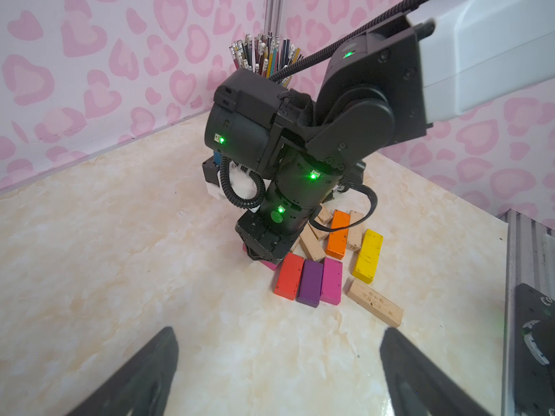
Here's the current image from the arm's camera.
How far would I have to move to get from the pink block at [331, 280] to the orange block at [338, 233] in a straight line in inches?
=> about 3.3 in
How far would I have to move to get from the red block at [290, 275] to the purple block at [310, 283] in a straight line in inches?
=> about 1.2 in
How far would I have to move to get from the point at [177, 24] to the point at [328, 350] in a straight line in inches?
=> about 23.8 in
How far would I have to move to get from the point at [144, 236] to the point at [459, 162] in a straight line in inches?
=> about 26.2 in
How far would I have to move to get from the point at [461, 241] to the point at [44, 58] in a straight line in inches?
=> about 29.9 in
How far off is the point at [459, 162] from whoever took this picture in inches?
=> about 21.2 in
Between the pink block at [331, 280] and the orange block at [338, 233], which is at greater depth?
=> the orange block
